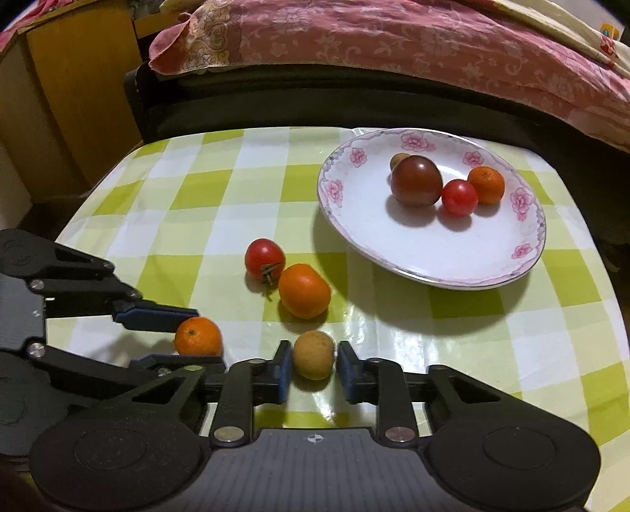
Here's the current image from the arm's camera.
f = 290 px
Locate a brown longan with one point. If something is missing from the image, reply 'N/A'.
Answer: (314,359)
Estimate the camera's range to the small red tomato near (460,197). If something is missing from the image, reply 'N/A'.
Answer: 195 mm.
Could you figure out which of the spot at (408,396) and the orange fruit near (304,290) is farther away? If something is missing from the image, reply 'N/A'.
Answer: The orange fruit near (304,290).
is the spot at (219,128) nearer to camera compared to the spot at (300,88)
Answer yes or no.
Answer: No.
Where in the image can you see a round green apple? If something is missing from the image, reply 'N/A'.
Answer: N/A
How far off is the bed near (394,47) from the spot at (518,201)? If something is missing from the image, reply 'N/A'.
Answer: 203 mm.
